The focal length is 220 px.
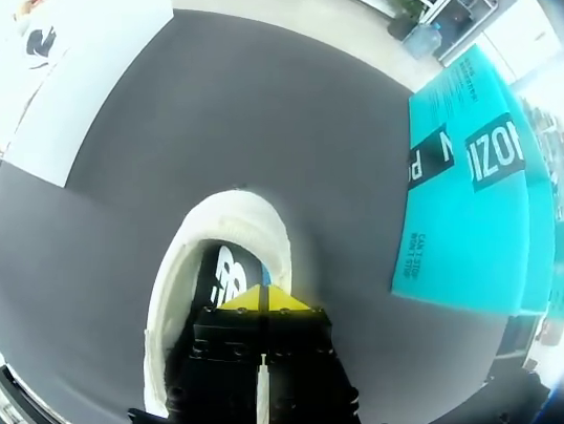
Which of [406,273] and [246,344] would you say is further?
[406,273]

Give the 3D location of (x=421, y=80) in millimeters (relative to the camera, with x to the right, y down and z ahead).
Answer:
(1260, -1133, 1405)

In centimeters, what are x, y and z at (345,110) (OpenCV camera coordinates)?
(7.7, -11.9, 23.7)

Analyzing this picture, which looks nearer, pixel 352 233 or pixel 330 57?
pixel 352 233

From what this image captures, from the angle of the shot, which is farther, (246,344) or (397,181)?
(397,181)

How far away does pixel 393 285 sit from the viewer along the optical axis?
215mm

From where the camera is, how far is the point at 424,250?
7.31 inches

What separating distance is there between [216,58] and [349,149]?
19.2cm

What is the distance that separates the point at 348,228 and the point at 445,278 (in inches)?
4.34

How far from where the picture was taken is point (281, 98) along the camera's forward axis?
0.22 m

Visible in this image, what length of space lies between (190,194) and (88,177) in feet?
0.40

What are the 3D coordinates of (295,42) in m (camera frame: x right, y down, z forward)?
(0.022, -0.231, 0.239)

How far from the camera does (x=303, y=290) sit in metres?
0.20

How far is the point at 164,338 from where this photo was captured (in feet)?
0.30

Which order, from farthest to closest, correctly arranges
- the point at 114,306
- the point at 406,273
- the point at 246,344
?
1. the point at 406,273
2. the point at 114,306
3. the point at 246,344

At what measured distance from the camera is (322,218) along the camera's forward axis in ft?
0.69

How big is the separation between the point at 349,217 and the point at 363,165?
0.06 meters

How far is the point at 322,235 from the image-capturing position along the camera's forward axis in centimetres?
20.9

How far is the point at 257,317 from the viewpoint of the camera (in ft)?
0.25

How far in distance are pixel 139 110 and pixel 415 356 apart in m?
0.46

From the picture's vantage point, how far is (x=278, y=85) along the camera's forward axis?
8.74 inches

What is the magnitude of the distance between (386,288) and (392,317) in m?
0.04

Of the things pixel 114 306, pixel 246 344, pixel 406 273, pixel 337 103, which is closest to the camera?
pixel 246 344
